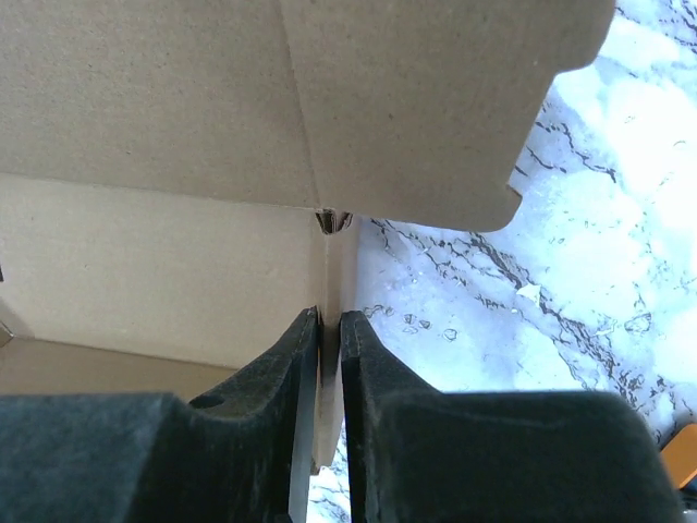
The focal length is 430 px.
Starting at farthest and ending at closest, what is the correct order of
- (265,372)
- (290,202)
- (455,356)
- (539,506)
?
(455,356) > (290,202) > (265,372) > (539,506)

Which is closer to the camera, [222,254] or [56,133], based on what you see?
[56,133]

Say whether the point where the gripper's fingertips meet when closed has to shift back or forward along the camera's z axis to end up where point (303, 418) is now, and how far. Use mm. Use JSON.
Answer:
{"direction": "back", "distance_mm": 50}

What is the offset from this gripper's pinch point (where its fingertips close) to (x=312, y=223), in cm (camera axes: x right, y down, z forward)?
(-0.8, -3.4, 2.1)

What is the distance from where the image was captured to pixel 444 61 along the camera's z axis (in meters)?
0.09

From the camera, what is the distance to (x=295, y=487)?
3.40 inches

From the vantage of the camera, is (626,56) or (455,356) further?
(455,356)

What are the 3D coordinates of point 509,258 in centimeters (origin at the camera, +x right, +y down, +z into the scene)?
(6.2, -0.2, 16.7)

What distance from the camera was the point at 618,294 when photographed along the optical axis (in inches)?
6.44

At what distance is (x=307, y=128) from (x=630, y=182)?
11.7 centimetres

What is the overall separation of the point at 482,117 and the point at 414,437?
7.7cm

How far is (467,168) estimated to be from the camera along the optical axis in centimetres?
9.9

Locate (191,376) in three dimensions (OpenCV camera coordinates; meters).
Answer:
(-0.078, 0.055, 0.210)

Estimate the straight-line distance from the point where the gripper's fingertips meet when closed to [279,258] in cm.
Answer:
4.3

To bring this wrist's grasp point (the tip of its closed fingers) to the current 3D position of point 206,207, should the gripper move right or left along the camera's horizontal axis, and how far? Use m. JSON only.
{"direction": "left", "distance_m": 0.052}

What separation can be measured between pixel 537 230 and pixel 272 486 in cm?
13.4

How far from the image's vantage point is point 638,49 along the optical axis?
0.13 m

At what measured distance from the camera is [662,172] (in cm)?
14.4

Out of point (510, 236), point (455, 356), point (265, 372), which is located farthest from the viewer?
point (455, 356)

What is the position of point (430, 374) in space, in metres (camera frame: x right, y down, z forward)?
(0.037, 0.051, 0.196)

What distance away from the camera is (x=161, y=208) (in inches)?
6.96

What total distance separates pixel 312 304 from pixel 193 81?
0.358 ft

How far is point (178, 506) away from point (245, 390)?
0.136ft

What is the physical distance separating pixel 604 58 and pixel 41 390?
0.877 feet

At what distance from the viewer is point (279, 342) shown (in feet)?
0.36

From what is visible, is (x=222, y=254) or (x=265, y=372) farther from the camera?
(x=222, y=254)

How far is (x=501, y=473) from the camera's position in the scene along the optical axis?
0.099 feet
